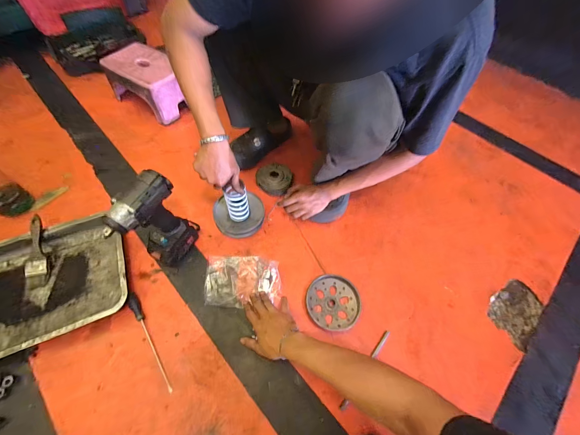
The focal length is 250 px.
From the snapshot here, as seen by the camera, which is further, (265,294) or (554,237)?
(554,237)

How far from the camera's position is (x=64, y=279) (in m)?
0.644

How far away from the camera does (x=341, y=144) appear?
0.423m

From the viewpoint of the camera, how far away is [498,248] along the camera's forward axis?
0.754 metres

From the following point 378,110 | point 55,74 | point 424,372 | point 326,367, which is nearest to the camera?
point 378,110

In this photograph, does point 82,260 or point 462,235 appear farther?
point 462,235

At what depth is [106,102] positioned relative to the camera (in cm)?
100.8

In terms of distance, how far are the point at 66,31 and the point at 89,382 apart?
149.8cm

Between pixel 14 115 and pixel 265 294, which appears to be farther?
pixel 14 115

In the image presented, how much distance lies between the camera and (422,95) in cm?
42.2

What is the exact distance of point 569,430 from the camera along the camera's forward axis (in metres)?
0.531

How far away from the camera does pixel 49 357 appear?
1.806 ft

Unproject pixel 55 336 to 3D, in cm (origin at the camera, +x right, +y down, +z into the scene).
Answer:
(-50.7, 25.8, 54.0)

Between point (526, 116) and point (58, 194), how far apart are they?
1892 millimetres

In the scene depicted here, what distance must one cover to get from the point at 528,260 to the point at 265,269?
767 mm

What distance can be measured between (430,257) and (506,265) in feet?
0.740

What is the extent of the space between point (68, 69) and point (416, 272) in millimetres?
1622

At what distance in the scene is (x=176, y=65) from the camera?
0.509m

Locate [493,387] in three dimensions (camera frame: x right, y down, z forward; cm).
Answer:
(45.3, 37.6, 55.6)

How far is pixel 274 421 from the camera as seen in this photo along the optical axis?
52.0cm

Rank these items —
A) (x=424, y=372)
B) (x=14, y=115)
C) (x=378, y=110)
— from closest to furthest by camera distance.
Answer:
(x=378, y=110)
(x=424, y=372)
(x=14, y=115)

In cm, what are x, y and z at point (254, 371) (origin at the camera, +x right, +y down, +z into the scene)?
(-7.9, 34.0, 55.4)

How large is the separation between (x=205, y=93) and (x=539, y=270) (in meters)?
1.009
